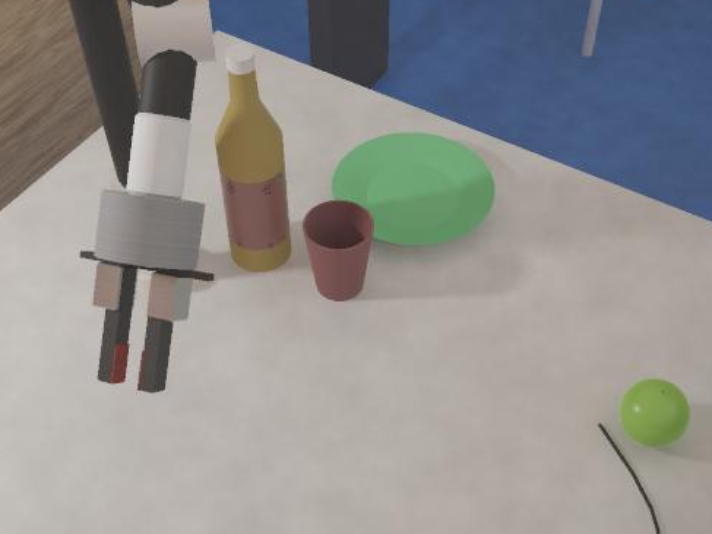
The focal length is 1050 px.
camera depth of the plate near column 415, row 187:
140 centimetres
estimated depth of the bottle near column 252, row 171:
118 centimetres
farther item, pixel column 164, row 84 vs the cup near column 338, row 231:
the cup near column 338, row 231
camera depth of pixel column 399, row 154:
144 centimetres
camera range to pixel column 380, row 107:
152 centimetres
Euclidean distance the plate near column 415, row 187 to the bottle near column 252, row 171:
29 centimetres
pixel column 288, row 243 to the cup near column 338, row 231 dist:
7 centimetres
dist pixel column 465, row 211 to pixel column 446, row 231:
5 centimetres
